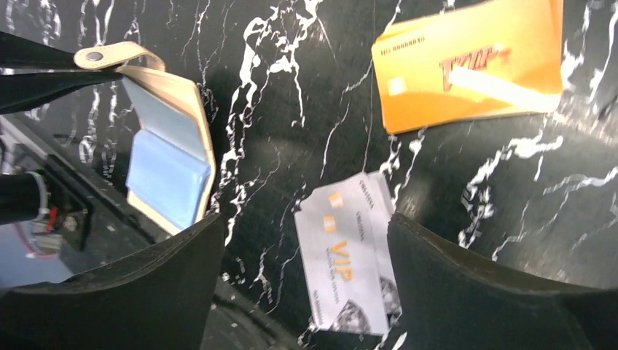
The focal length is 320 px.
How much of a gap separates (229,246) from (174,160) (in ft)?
0.299

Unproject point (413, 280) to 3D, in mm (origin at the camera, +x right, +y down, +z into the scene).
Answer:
(37, 36, 111)

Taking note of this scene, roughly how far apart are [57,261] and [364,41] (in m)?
0.501

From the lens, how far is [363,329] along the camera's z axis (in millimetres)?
210

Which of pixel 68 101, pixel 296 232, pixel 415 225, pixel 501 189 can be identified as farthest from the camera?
pixel 68 101

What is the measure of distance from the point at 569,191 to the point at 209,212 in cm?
25.5

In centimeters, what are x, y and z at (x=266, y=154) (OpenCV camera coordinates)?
(-3.4, -1.9, 24.6)

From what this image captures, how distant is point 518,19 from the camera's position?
152 mm

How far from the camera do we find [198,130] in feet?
0.812

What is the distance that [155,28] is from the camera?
0.292 metres

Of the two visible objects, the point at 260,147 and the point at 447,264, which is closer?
the point at 447,264

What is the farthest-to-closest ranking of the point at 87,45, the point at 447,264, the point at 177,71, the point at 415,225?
1. the point at 87,45
2. the point at 177,71
3. the point at 415,225
4. the point at 447,264

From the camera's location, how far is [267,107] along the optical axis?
0.241 meters

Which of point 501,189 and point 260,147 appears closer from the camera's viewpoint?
point 501,189

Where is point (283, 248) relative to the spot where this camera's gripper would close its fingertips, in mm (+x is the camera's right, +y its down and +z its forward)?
(-18, 36, 99)

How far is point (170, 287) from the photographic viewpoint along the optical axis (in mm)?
89

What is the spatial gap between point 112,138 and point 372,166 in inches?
11.52

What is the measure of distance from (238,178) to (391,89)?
0.466ft

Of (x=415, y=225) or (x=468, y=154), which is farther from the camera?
(x=468, y=154)

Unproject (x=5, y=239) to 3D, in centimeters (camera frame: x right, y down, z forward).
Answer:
(-50.7, 10.2, 52.1)

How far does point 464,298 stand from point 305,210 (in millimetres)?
152

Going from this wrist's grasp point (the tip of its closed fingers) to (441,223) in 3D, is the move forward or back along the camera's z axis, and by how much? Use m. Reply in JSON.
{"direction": "forward", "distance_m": 0.040}

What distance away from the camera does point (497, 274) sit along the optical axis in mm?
76

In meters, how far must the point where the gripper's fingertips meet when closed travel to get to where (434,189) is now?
0.088

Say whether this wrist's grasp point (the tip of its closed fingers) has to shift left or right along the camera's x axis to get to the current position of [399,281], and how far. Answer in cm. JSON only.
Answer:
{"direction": "right", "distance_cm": 3.9}

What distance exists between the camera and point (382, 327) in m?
0.204

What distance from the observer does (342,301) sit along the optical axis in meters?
0.215
